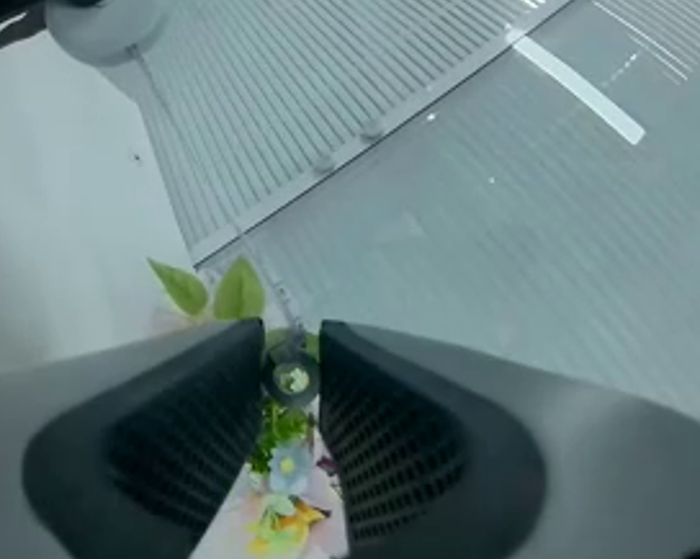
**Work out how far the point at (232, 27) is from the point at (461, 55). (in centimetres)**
~54.1 cm

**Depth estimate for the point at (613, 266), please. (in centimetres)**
~50.7 cm

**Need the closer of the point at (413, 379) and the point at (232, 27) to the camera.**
the point at (413, 379)

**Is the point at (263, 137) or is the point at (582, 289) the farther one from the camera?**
the point at (263, 137)

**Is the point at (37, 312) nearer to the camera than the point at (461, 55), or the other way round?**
the point at (37, 312)

